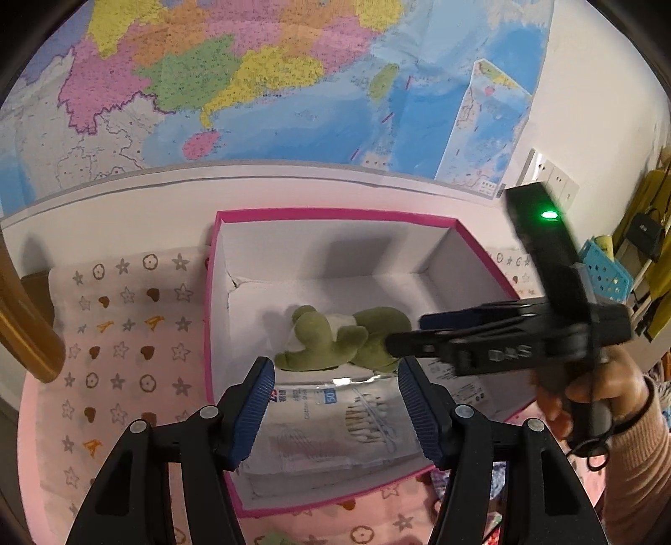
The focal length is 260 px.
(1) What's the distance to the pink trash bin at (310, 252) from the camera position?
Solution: I can't tell, because I don't see any pink trash bin.
(2) If I'm looking through this camera, how far away is the spot at (426, 181)?
Solution: 0.294 m
(3) Locate a packet and estimate the distance from the camera (m).
Solution: (335, 424), 0.202 m
(4) Check: the cloth at (121, 336) nearer than 0.09 m to camera? Return a boolean.
Solution: false
(5) Give the pixel coordinates of any box.
Solution: (335, 216)
